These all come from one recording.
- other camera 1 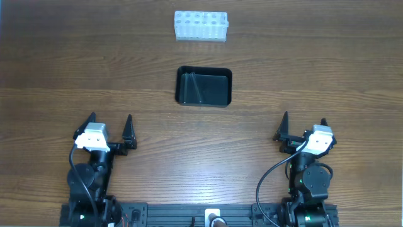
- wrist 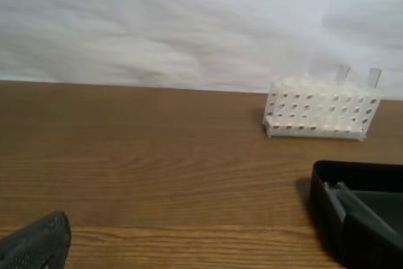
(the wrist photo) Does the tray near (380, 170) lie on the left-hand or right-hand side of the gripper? I'm going with right.
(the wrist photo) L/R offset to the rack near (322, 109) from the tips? About 178 mm right, I think.
